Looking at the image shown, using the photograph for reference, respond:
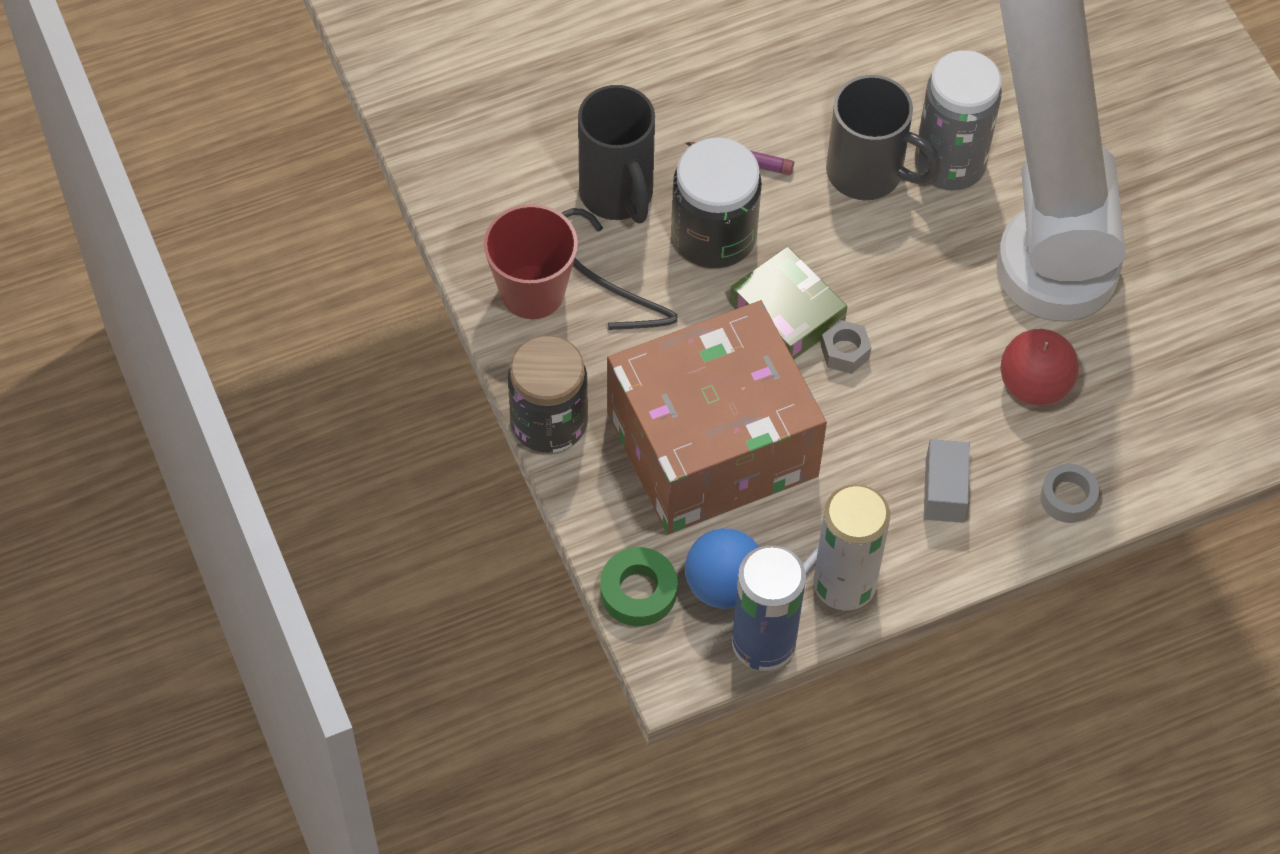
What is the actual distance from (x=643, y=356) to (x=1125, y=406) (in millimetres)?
432

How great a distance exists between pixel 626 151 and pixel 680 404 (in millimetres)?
251

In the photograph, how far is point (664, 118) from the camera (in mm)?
2488

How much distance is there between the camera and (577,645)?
316.3cm

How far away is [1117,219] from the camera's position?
2297 millimetres

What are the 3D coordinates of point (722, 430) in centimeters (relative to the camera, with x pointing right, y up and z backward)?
(6.8, -0.3, -221.8)

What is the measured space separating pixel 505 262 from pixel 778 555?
42.4 centimetres

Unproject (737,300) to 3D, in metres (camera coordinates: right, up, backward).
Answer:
(0.086, 0.111, -2.373)

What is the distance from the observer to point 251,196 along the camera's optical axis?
3462 mm

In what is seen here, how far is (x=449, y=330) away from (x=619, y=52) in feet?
2.961

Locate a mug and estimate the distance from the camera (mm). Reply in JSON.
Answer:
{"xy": [616, 153], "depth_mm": 2341}

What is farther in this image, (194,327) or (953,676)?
(194,327)

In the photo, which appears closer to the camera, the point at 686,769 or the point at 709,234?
the point at 709,234

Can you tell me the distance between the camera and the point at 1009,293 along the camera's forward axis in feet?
7.843

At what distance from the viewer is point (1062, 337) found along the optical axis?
2317 millimetres

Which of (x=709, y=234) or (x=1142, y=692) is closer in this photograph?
(x=709, y=234)

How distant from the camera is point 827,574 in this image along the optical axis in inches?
86.65

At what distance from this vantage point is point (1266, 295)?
2403 mm
